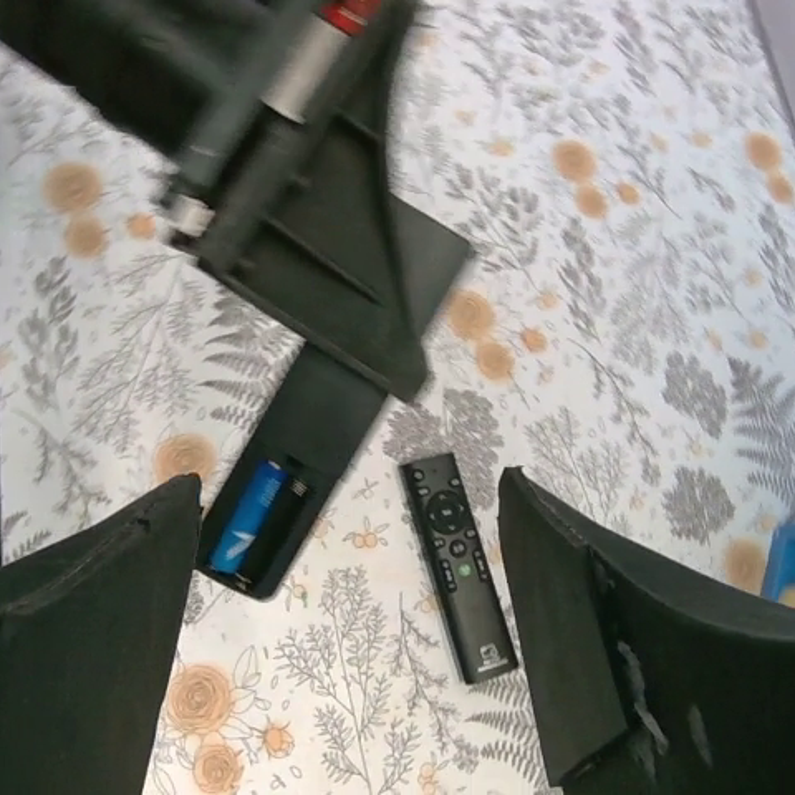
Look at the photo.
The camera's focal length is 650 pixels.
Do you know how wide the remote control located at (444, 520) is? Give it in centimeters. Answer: It measures about 3.9 cm.
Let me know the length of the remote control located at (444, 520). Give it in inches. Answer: I make the remote control located at (444, 520) about 5.8 in.
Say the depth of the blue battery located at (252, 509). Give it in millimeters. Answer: It's about 229 mm away.
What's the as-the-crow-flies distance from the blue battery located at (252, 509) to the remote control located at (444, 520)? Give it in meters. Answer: Somewhere around 0.237 m.
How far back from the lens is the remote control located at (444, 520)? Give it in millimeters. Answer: Maybe 442 mm.
